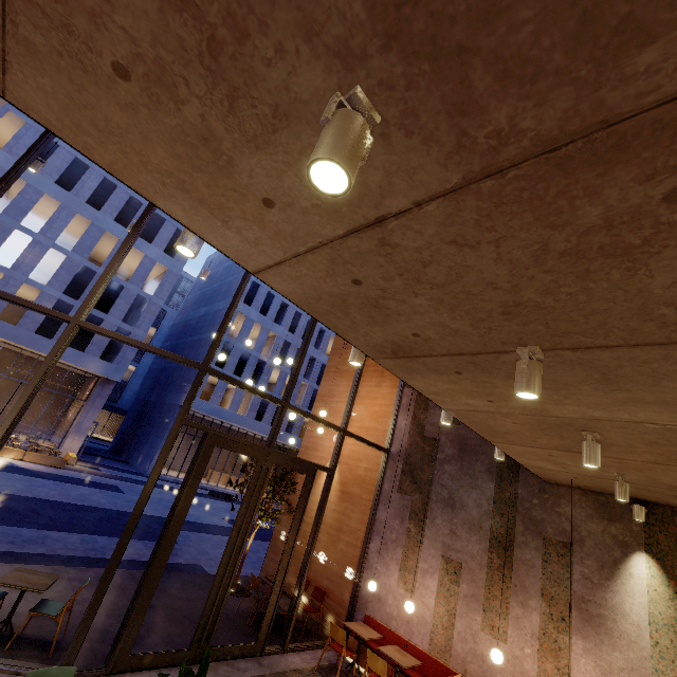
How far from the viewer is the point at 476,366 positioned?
2.90m

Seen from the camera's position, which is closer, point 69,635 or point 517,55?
point 517,55

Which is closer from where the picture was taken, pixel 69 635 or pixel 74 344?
pixel 69 635

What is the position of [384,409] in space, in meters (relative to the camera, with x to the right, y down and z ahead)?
(1.46, 2.26, 10.72)

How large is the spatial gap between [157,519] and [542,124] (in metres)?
19.2

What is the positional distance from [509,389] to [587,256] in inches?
74.8

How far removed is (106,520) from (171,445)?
10.9m

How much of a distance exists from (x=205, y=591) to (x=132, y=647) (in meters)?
3.24

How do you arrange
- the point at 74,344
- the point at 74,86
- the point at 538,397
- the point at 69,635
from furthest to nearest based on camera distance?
the point at 74,344 > the point at 69,635 > the point at 538,397 > the point at 74,86

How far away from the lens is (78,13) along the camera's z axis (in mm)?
1189

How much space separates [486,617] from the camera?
6.65 m

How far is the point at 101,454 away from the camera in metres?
31.8

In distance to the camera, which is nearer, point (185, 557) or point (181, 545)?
point (185, 557)

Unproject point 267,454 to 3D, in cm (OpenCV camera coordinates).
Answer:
(-149, 242, 707)

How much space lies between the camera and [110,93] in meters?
1.45

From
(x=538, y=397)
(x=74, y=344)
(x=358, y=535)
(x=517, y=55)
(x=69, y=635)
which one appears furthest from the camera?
(x=74, y=344)

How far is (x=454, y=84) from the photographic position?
3.49 feet

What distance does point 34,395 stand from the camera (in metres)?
5.41

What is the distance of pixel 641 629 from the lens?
5309mm

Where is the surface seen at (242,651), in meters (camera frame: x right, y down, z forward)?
(-1.80, 5.88, 6.37)

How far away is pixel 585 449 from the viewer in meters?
3.51

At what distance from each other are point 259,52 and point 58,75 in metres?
0.99

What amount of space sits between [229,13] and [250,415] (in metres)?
34.3
